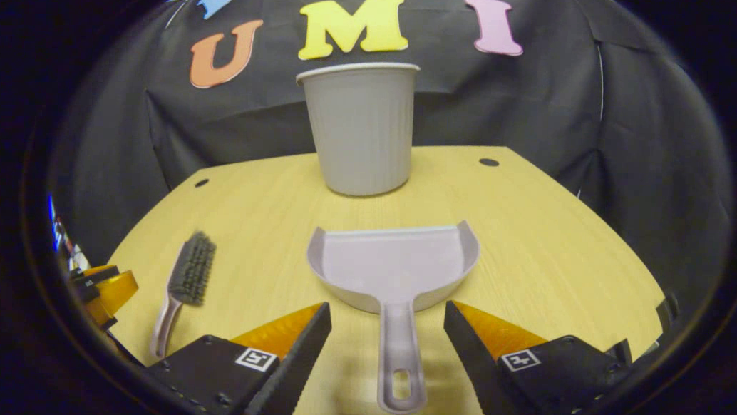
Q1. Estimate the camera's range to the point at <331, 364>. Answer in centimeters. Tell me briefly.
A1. The distance from the camera to the point at <331, 364> is 16.3 centimeters.

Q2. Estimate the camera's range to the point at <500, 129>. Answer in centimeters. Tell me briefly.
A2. The distance from the camera to the point at <500, 129> is 62.8 centimeters.

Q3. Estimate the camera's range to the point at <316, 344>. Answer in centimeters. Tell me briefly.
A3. The distance from the camera to the point at <316, 344> is 11.3 centimeters.

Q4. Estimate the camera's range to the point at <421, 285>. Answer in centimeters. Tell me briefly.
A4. The distance from the camera to the point at <421, 285> is 23.1 centimeters.

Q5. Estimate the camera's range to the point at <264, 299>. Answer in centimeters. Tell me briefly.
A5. The distance from the camera to the point at <264, 299> is 23.5 centimeters.

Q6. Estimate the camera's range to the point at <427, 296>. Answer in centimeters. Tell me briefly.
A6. The distance from the camera to the point at <427, 296> is 18.7 centimeters.

